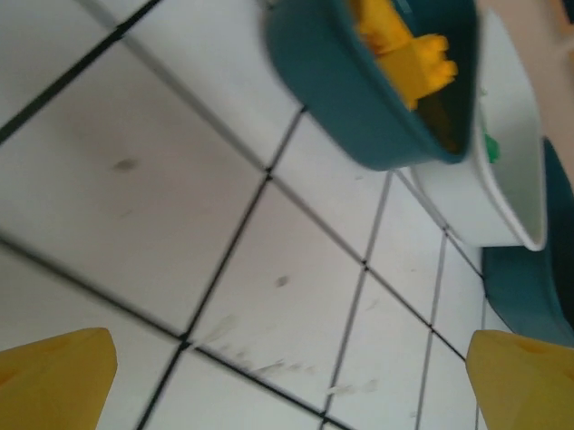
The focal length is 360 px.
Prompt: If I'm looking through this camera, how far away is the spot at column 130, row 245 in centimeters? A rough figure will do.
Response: 15

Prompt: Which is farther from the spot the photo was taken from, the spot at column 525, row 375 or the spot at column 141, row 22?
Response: spot at column 141, row 22

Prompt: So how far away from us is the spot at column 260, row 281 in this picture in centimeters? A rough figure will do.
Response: 19

